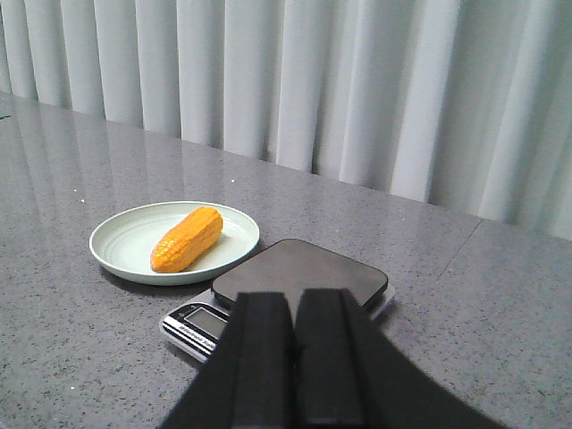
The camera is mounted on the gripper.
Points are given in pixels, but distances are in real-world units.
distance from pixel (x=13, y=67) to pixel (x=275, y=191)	1.031 m
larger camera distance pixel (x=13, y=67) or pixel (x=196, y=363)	Pixel (x=13, y=67)
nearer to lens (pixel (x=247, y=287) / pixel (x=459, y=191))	Pixel (x=247, y=287)
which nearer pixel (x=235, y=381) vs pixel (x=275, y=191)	Pixel (x=235, y=381)
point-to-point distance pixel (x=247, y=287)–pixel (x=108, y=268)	0.159 m
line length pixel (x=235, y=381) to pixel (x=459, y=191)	0.768 m
